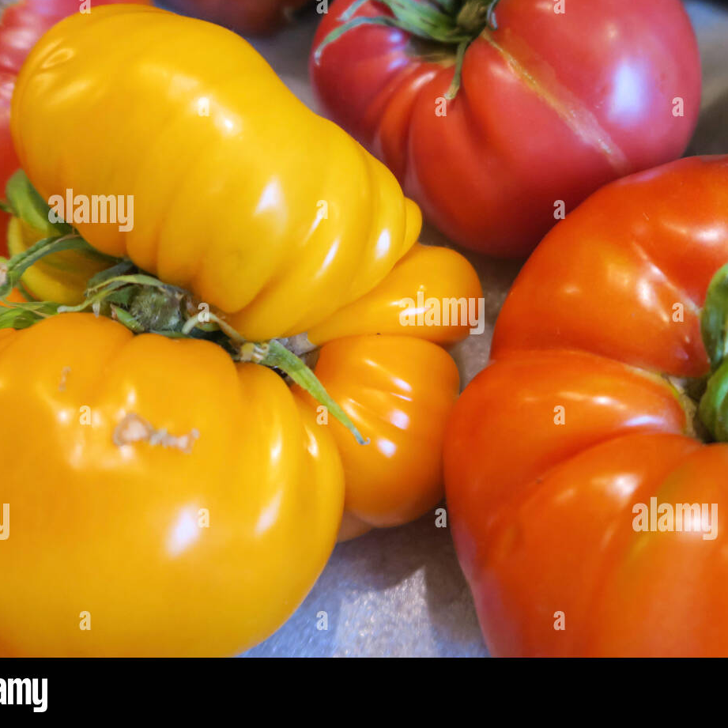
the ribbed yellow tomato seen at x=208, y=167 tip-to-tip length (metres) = 0.071
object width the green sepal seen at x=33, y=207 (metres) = 0.006
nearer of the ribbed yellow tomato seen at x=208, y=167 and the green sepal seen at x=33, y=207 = ribbed yellow tomato
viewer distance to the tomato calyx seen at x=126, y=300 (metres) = 0.161
